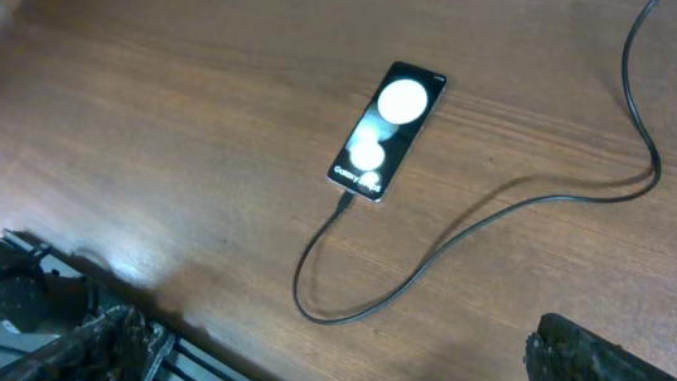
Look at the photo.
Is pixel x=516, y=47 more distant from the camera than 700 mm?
No.
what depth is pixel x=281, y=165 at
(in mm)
490 mm.
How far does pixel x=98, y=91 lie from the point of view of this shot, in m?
0.639 m.
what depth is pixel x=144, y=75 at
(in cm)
61.9 cm.
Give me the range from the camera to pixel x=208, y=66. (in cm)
58.5 cm.
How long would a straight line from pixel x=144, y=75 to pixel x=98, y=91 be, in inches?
3.4 in.
